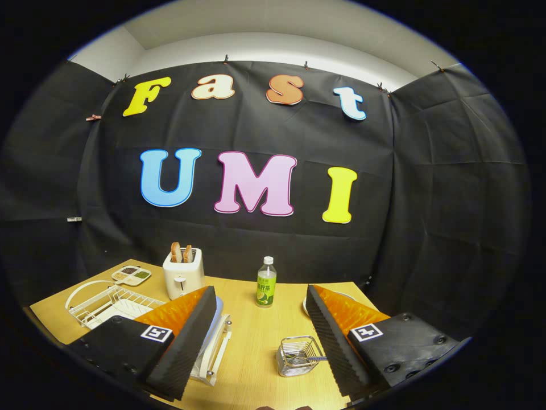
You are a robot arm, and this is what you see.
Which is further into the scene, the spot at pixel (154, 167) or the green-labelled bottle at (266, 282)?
The spot at pixel (154, 167) is deeper.

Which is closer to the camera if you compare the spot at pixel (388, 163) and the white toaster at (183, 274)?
The white toaster at (183, 274), by the look of it.

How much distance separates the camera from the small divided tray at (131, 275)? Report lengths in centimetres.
Roughly 54.4 centimetres from the viewpoint.

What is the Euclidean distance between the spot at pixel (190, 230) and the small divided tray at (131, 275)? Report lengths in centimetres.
Roughly 36.3 centimetres.

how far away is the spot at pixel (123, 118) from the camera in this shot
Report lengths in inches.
Estimated at 26.7 inches.

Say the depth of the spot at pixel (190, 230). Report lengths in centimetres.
The camera is 76.1 centimetres from the spot at pixel (190, 230).

